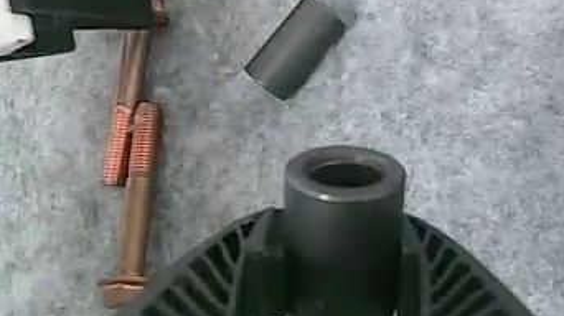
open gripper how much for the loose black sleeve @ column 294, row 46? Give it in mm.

18 mm

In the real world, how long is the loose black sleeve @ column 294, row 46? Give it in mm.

34 mm

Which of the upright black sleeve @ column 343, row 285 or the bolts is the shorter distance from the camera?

the upright black sleeve

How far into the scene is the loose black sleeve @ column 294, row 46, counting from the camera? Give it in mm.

248 mm

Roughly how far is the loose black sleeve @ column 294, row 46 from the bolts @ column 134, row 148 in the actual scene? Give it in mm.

72 mm

